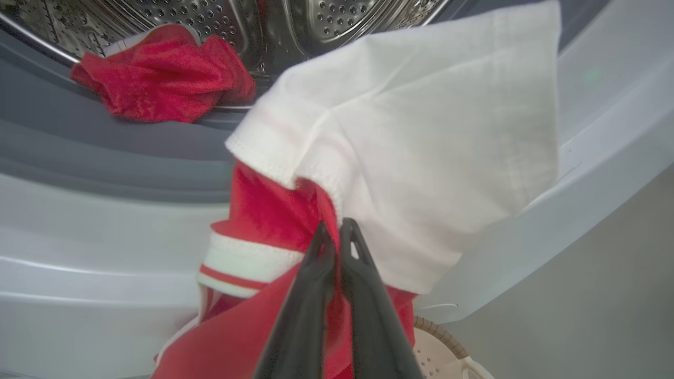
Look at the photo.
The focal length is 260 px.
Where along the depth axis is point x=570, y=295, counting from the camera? 44.4 centimetres
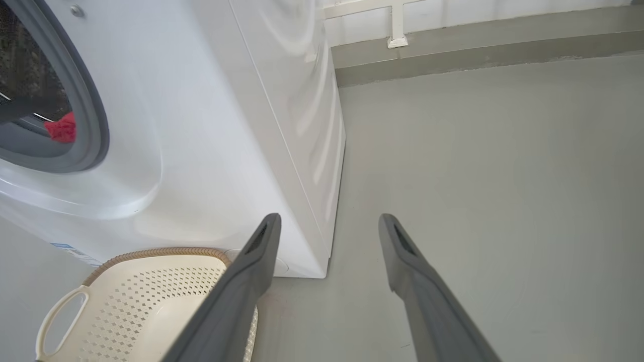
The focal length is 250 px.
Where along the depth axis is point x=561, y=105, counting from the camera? 54.9 centimetres
